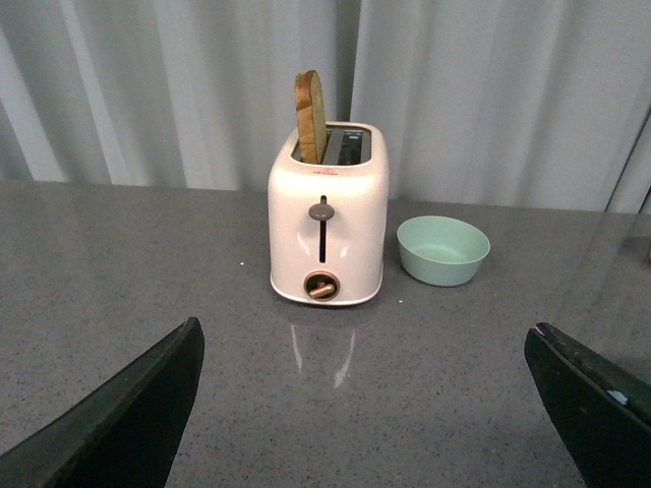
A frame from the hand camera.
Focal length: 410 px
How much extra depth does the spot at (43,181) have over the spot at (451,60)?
The spot at (43,181) is farther by 18.5 cm.
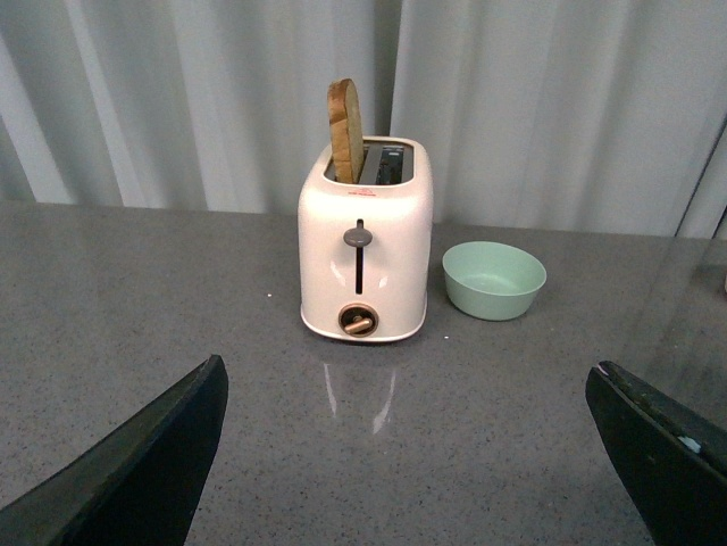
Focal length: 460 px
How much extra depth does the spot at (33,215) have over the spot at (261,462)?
The spot at (33,215) is farther by 39.3 cm.
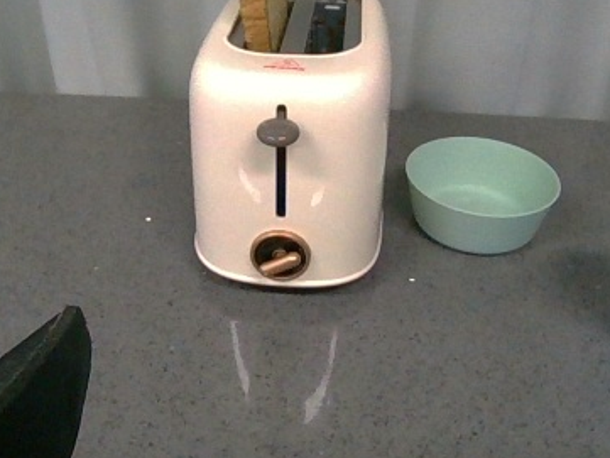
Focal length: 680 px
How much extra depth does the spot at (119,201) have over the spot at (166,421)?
The spot at (119,201) is farther by 18.5 cm.
